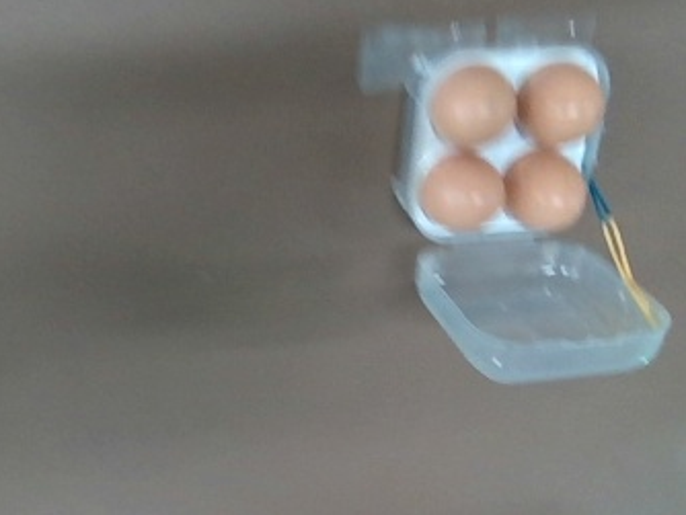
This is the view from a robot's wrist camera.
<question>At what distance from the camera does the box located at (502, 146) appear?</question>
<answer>roughly 43.2 centimetres</answer>
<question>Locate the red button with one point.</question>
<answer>no red button in this image</answer>
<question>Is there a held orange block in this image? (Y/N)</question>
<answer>N</answer>
